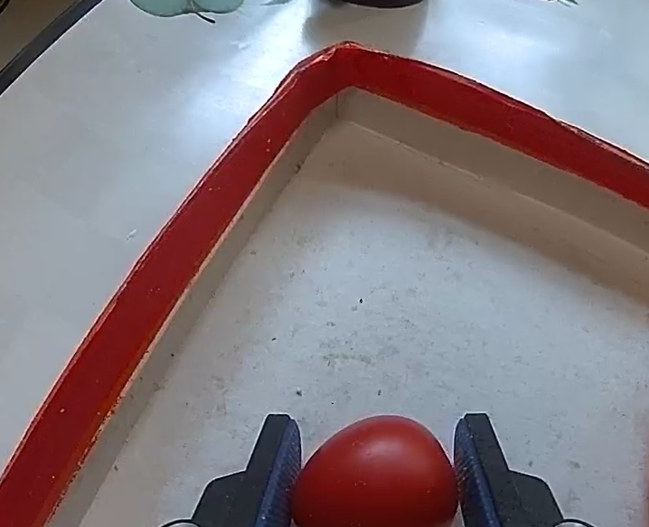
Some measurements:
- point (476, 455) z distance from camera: 10 centimeters
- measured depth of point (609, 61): 23 centimeters
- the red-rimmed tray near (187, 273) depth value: 13 centimeters
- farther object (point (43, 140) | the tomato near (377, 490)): point (43, 140)
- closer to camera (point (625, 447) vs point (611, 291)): point (625, 447)
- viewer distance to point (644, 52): 23 centimeters
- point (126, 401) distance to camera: 13 centimeters
